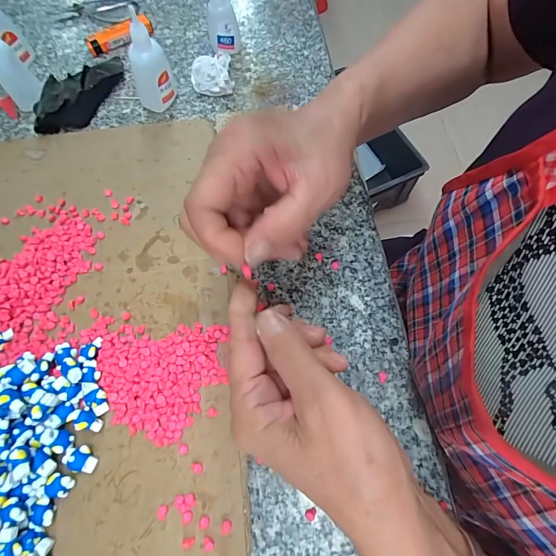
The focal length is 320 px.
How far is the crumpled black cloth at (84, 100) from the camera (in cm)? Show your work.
Opposite edges: (35, 105), (122, 81)
Actual size ~ 10.0 cm
Size in pixels = sqrt((122 - 35)**2 + (105 - 81)**2) = 90 px
Distance from the camera = focal length * actual size / size in pixels = 320 * 10.0 / 90 = 35.6 cm
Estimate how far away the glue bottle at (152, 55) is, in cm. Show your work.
Opposite edges: (130, 6), (163, 112)
Actual size ~ 11.0 cm
Size in pixels = sqrt((163 - 130)**2 + (112 - 6)**2) = 111 px
Distance from the camera = focal length * actual size / size in pixels = 320 * 11.0 / 111 = 31.7 cm
